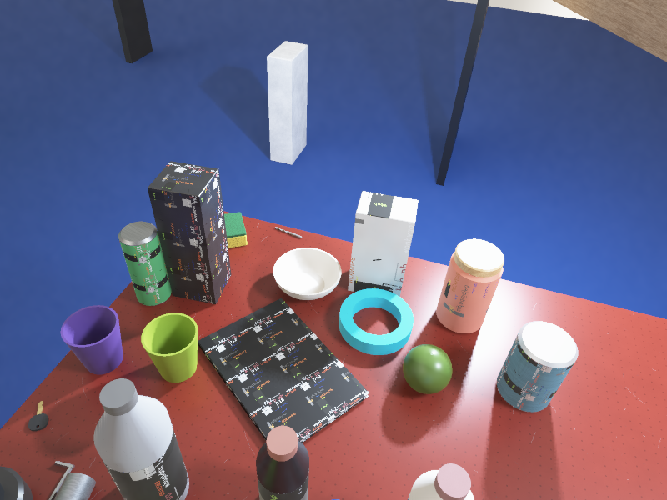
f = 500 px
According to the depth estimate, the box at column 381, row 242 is 74.6cm from the camera.
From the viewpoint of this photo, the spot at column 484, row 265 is 68.8cm away.
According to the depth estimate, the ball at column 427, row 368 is 64.9cm from the camera.
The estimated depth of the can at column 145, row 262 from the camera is 71.8cm.
